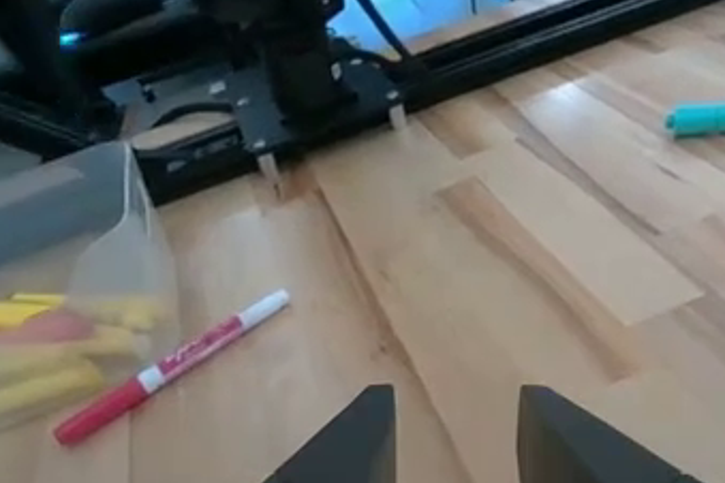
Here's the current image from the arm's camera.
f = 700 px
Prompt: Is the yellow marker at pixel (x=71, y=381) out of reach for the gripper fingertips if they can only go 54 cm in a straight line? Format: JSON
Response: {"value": false}

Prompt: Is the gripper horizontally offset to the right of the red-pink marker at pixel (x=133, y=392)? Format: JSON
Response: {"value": true}

